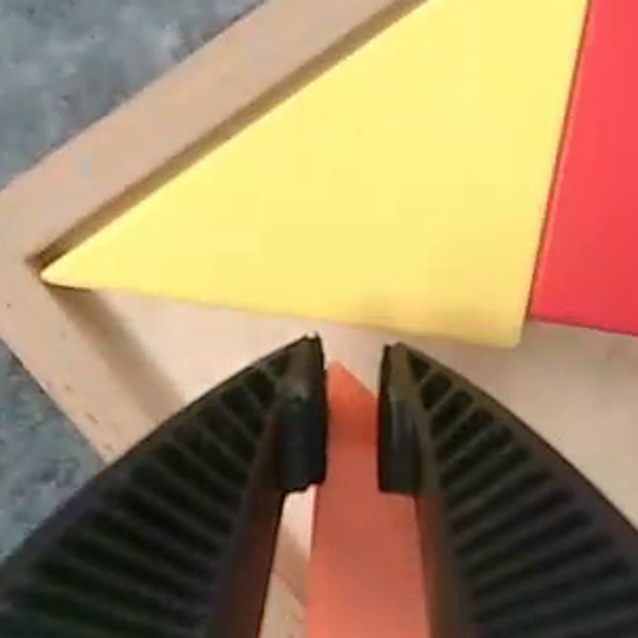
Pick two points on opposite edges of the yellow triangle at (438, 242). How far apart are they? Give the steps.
Physical size ≈ 4.8 cm
Edges: (321, 75), (510, 343)
Size in the image = √((510 − 321)² + (343 − 75)²) = 328 px
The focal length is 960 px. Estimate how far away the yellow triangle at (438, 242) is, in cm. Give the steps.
Distance = focal length × physical size / size in the image = 960 × 4.8 / 328 = 14.0 cm
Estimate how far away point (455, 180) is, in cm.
13.8
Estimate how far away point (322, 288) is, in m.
0.139
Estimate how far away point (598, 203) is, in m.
0.141
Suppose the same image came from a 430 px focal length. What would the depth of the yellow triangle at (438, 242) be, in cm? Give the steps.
Distance = focal length × physical size / size in the image = 430 × 4.8 / 328 = 6.3 cm
